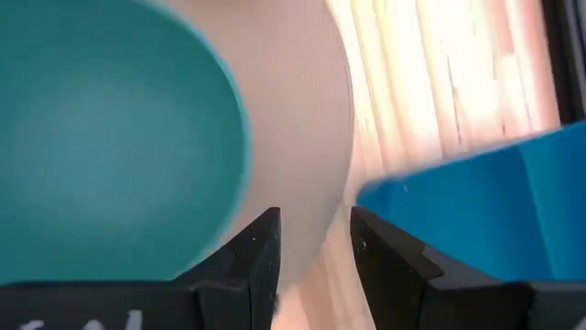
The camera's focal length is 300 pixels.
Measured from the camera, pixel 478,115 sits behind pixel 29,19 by 11.4 centimetres.
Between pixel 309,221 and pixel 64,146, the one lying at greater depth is pixel 309,221.
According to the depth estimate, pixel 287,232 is 21.2 centimetres from the camera.
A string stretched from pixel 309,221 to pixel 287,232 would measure 1.9 centimetres.
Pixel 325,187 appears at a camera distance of 22.0 centimetres.
